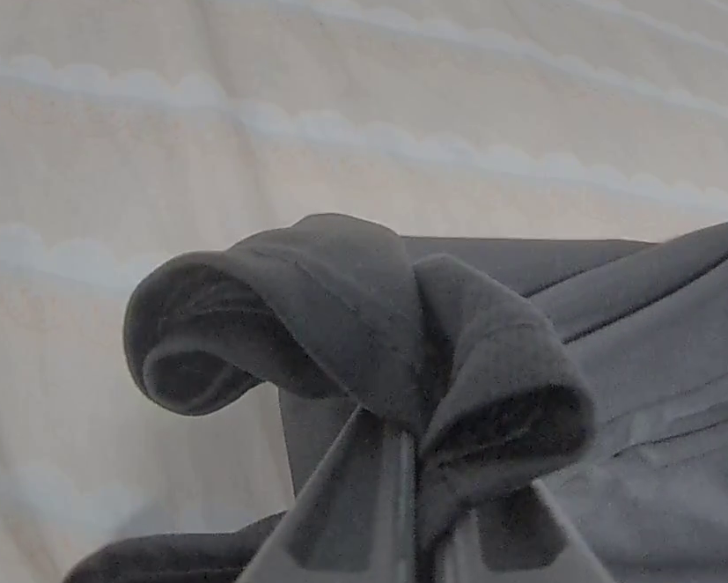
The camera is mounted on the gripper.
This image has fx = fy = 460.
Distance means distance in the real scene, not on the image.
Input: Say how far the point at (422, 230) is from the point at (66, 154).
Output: Estimated: 0.15 meters.
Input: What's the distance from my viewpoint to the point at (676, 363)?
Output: Depth: 0.17 meters.
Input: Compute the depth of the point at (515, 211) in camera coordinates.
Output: The point at (515, 211) sits about 0.19 meters away.
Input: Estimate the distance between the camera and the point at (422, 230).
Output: About 0.18 meters from the camera.
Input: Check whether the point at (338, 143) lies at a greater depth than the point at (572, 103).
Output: Nope
